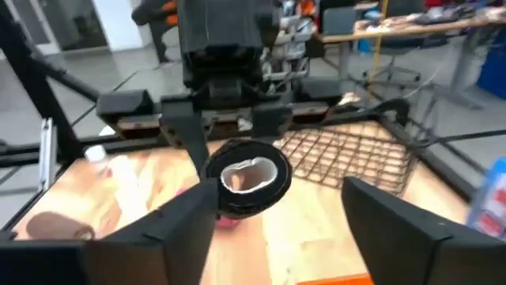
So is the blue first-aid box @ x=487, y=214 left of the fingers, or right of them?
Right.

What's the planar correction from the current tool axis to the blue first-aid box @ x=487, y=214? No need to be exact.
Right: 24 cm; down: 11 cm.

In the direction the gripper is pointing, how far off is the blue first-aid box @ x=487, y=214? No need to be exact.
~13 cm.

